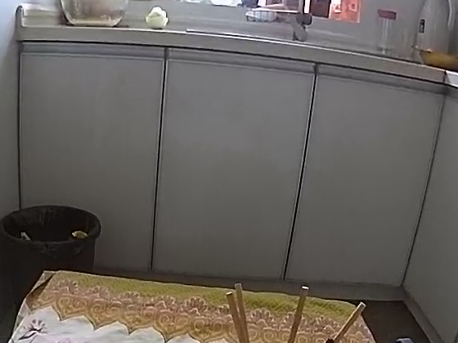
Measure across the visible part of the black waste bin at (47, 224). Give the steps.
Real size ≈ 24.7 cm
Opposite edges: (1, 259), (98, 236)
Size in the image = √((98 − 1)² + (259 − 236)²) = 100 px
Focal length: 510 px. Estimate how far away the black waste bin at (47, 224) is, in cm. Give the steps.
Distance from the camera = focal length × real size / size in the image = 510 × 24.7 / 100 = 126.0 cm
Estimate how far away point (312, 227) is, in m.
1.434
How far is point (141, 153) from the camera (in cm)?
136.3
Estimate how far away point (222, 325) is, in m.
0.841
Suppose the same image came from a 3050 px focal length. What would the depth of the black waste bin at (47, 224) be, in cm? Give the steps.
Distance from the camera = focal length × real size / size in the image = 3050 × 24.7 / 100 = 753.4 cm
